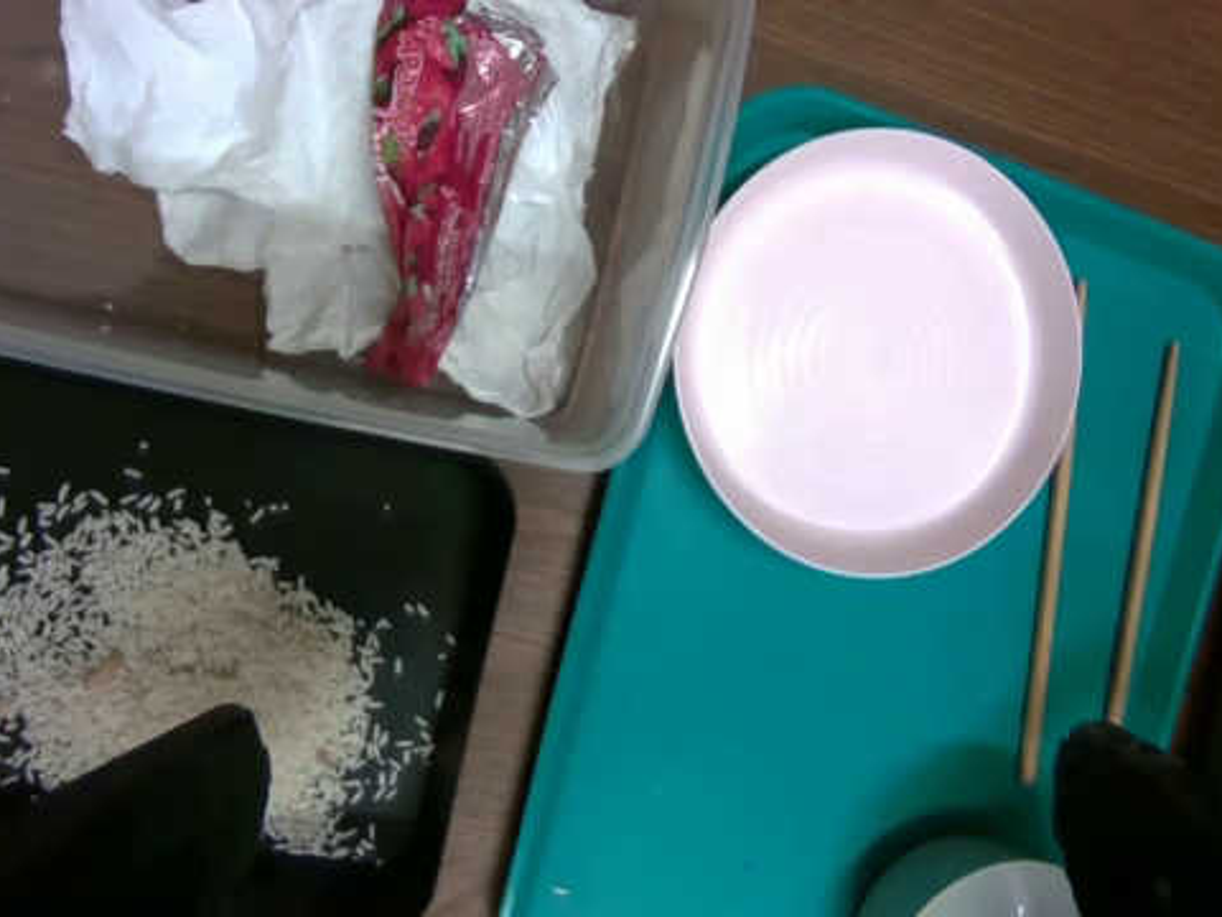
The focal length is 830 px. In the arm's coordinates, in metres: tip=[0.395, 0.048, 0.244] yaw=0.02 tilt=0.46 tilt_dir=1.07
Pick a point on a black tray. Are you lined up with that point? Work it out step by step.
Black tray: pixel (54, 424)
Spot straight below the gripper: (515, 508)
Gap right in the picture ≈ -0.162 m
Gap up in the picture ≈ 0.033 m
Picture right, in the arm's axes = (cos(yaw), sin(yaw)) = (cos(0.02), sin(0.02)) = (1.000, 0.020)
Picture up, in the arm's axes = (-sin(yaw), cos(yaw)) = (-0.020, 1.000)
Move = gap right × picture right + gap up × picture up = -0.162 × (1.000, 0.020) + 0.033 × (-0.020, 1.000) = (-0.163, 0.030) m
Target = tip + move = (0.395, 0.048) + (-0.163, 0.030) = (0.232, 0.078) m
Distance to move = √((-0.163)² + 0.030²) = 0.166 m
Lined up (within 0.02 m)? 0.166 ≥ 0.02, so no
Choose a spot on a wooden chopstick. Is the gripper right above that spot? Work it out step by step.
Wooden chopstick: pixel (1174, 352)
Spot straight below the gripper: (515, 508)
Gap right in the picture ≈ 0.317 m
Gap up in the picture ≈ 0.072 m
Picture right, in the arm's axes = (cos(yaw), sin(yaw)) = (cos(0.02), sin(0.02)) = (1.000, 0.020)
Picture up, in the arm's axes = (-sin(yaw), cos(yaw)) = (-0.020, 1.000)
Move = gap right × picture right + gap up × picture up = 0.317 × (1.000, 0.020) + 0.072 × (-0.020, 1.000) = (0.316, 0.078) m
Target = tip + move = (0.395, 0.048) + (0.316, 0.078) = (0.711, 0.126) m
Distance to move = √(0.316² + 0.078²) = 0.325 m
Lined up (within 0.02 m)? 0.325 ≥ 0.02, so no
